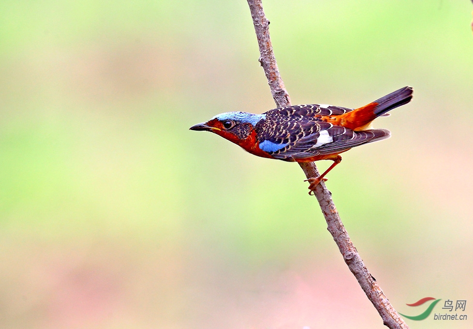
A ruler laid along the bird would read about 0.175 m.
